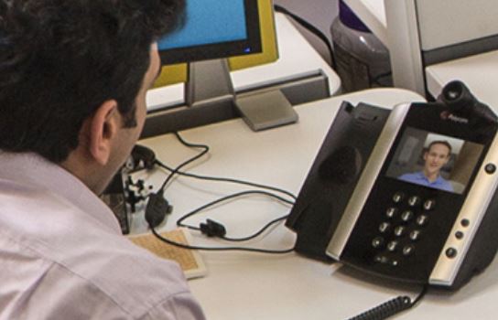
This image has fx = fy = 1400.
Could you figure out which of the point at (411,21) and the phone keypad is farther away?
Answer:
point at (411,21)
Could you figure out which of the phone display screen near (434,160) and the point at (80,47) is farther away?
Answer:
phone display screen near (434,160)
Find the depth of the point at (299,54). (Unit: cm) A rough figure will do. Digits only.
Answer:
164
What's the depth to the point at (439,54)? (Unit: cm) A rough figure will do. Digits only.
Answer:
151
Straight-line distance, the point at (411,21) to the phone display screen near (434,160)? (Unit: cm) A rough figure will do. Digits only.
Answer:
28
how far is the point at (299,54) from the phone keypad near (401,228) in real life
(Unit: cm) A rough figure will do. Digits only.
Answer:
46
